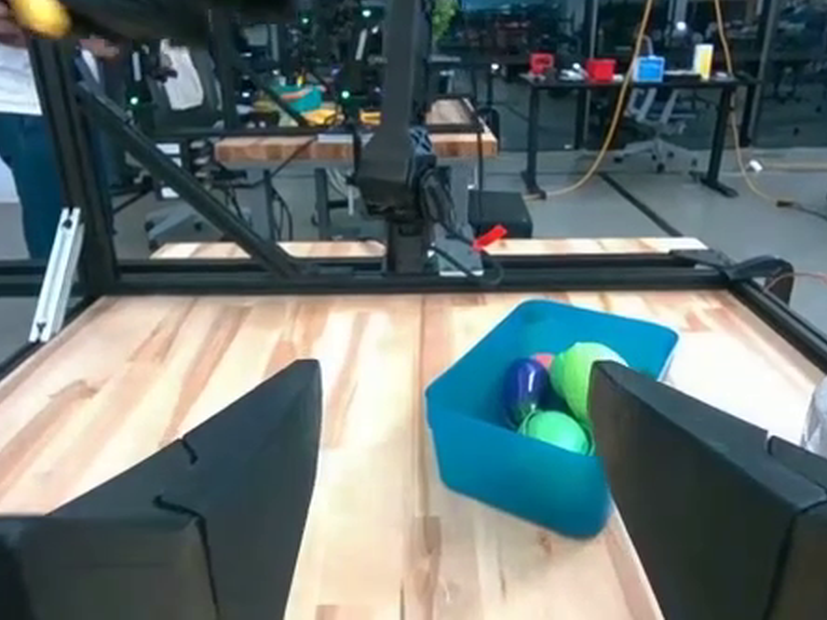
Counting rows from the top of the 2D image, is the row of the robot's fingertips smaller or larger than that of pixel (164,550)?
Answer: The row number is smaller for the robot's fingertips.
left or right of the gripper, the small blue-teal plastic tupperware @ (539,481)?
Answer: Right for the small blue-teal plastic tupperware @ (539,481).
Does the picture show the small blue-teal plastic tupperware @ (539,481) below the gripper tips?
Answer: Yes.
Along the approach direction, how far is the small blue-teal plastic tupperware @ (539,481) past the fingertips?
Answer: 18.9 centimeters in the pointing direction.
